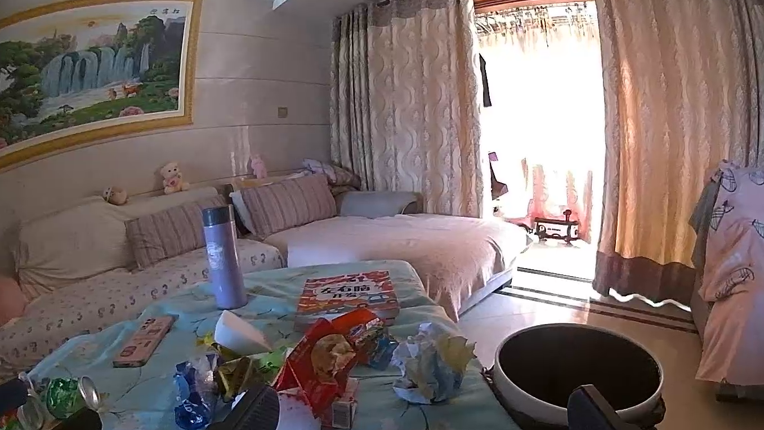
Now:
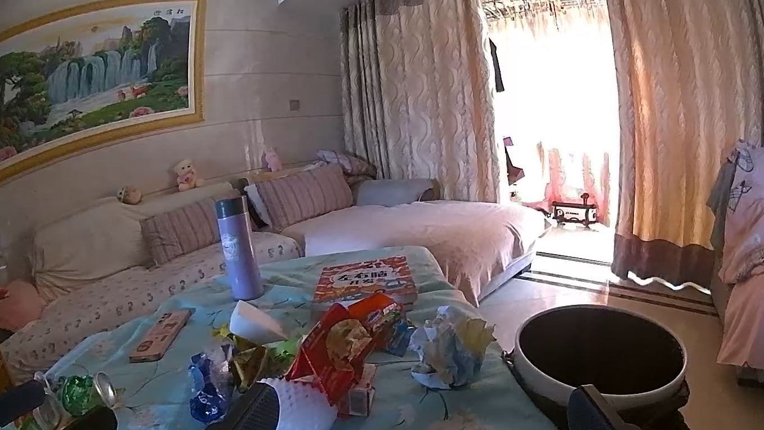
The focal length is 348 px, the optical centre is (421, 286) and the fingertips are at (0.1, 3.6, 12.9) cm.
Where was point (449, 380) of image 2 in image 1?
[430, 395]
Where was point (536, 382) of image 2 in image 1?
[514, 398]
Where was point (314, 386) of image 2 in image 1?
[298, 399]
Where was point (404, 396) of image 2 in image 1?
[385, 410]
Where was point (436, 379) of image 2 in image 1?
[417, 394]
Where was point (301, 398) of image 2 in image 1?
[286, 409]
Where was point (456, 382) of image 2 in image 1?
[437, 397]
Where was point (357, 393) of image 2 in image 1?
[340, 406]
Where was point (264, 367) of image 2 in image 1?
[248, 378]
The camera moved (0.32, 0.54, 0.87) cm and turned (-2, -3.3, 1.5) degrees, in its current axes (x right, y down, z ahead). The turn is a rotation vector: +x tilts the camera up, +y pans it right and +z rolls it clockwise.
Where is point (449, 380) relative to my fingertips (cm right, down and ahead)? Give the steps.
In image 1: (430, 395)
Lens distortion: small
Without the rotation = (430, 395) rotated by (2, 3.3, -1.5) degrees = (453, 382)
Disparity in x = 453 - 449 = 4 px, too small to triangulate
Depth by eye ≈ 31.6 cm
Right of the camera ≈ 2.7 cm
Down from the camera ≈ 8.8 cm
Offset = (right, down, depth) - fingertips = (2.7, 8.8, 31.6) - (0.1, 3.6, 12.9) = (2.6, 5.2, 18.7) cm
Is that point where the fingertips would close? no
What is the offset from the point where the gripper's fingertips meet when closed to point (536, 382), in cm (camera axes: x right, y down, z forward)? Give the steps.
In image 1: (514, 398)
Lens distortion: small
Without the rotation = (514, 398) rotated by (2, 3.3, -1.5) degrees = (538, 384)
Disparity in x = 538 - 536 = 2 px, too small to triangulate
Depth by eye ≈ 30.1 cm
Right of the camera ≈ 10.7 cm
Down from the camera ≈ 8.9 cm
Offset = (right, down, depth) - fingertips = (10.7, 8.9, 30.1) - (0.1, 3.6, 12.9) = (10.6, 5.3, 17.2) cm
Is that point where the fingertips would close? no
